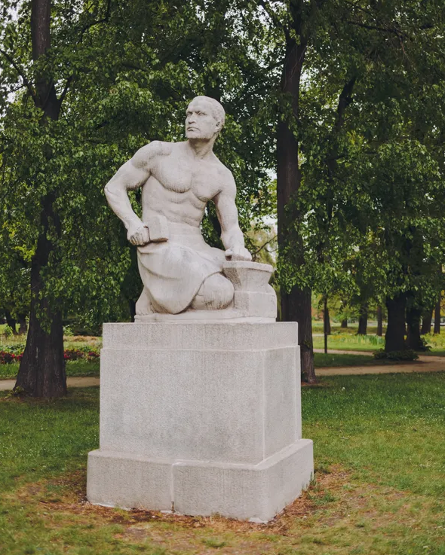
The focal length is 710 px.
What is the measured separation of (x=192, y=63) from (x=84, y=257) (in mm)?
5227

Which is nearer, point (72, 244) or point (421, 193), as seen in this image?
point (72, 244)

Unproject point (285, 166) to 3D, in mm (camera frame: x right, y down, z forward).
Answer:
(1372, -2415, 15447)

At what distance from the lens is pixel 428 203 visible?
1662cm

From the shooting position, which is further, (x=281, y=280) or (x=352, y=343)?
(x=352, y=343)

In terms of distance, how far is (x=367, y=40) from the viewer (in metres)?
15.1

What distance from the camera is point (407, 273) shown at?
17.0 metres

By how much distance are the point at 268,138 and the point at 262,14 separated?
2.79 m

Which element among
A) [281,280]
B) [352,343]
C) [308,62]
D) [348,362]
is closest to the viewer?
[281,280]

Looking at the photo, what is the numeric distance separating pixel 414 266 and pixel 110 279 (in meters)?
11.4

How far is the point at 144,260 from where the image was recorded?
6.36m

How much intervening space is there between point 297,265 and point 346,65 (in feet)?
13.8

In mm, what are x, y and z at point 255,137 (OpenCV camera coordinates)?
(690, -2951, 14914)

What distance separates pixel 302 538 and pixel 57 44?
477 inches

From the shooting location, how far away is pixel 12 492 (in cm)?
657

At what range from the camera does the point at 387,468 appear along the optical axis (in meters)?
7.66

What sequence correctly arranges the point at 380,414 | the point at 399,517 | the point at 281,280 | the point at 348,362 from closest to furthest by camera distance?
1. the point at 399,517
2. the point at 380,414
3. the point at 281,280
4. the point at 348,362

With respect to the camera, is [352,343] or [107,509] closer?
[107,509]

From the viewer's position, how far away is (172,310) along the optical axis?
6212 mm

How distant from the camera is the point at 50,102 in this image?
46.4 feet

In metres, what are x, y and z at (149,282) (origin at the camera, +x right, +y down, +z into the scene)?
(-0.65, 0.04, 6.34)

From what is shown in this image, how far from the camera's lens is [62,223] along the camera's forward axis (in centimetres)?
1358

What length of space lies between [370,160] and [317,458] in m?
7.44
